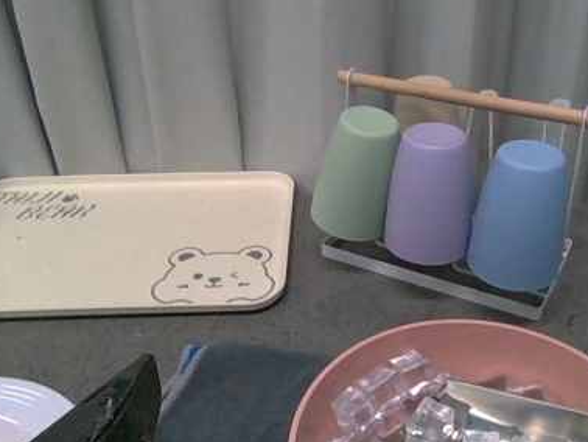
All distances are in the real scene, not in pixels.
the point at (251, 287) distance from the point at (534, 100): 15.6 in
closest between the point at (546, 171) and the point at (534, 100): The point at (546, 171)
measured distance the point at (49, 156) to the point at (478, 436): 25.6 in
